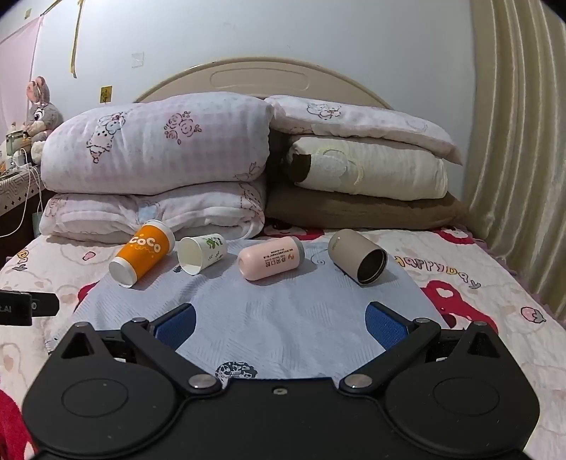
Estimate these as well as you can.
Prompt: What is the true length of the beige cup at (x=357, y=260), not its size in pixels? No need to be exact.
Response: That's around 12 cm.

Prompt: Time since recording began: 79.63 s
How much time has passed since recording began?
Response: 79.63 seconds have passed since recording began.

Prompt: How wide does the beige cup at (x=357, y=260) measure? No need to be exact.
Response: Approximately 8 cm.

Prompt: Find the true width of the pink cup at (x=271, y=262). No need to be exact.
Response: Around 6 cm across.

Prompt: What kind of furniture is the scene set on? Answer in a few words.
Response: A bed with patterned bedding

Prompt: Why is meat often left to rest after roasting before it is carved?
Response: Resting helps the meat hold on to its juices when it is cut.

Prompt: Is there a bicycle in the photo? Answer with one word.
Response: No

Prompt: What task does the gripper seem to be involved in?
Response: It seems to be getting ready to pick up or arrange the cups lying on the cloth.

